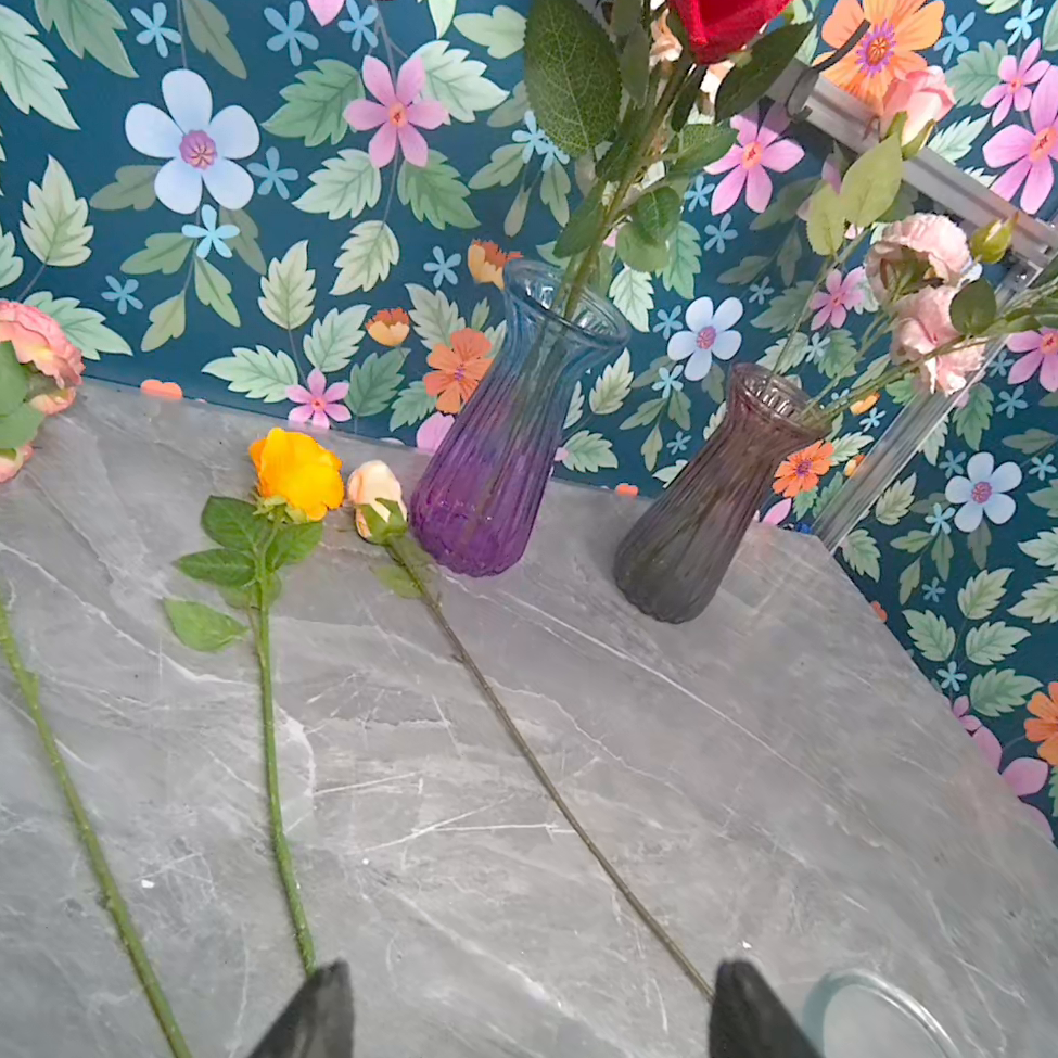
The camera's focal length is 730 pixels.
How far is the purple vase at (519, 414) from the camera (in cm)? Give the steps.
Actual span ≈ 21.5 cm
Edge pixels: (454, 571), (561, 316)
Apparent span = √((561 − 454)² + (571 − 316)²) = 277 px
Depth = focal length × actual span ÷ apparent span = 730 × 21.5 ÷ 277 = 56.7 cm
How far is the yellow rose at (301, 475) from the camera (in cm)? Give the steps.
Actual span ≈ 7.2 cm
Edge pixels: (251, 456), (344, 491)
Apparent span = √((344 − 251)² + (491 − 456)²) = 99 px
Depth = focal length × actual span ÷ apparent span = 730 × 7.2 ÷ 99 = 53.1 cm
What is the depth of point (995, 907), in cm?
61.6
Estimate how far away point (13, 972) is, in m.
0.307
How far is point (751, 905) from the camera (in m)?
0.503
